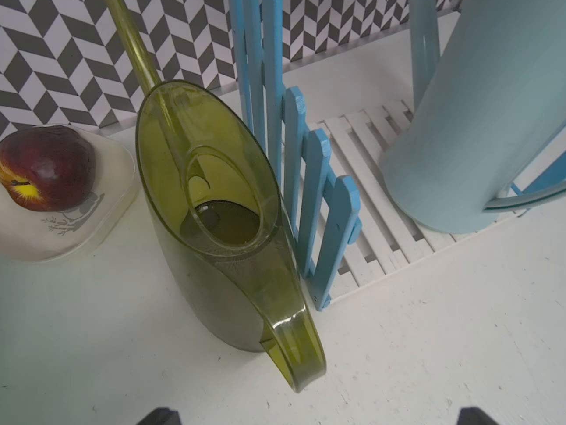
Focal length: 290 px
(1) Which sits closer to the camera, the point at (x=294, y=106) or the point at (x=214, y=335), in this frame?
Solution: The point at (x=294, y=106)
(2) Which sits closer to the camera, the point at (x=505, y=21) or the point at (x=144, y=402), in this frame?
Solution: The point at (x=505, y=21)
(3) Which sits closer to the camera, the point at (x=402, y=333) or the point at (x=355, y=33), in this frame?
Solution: The point at (x=402, y=333)
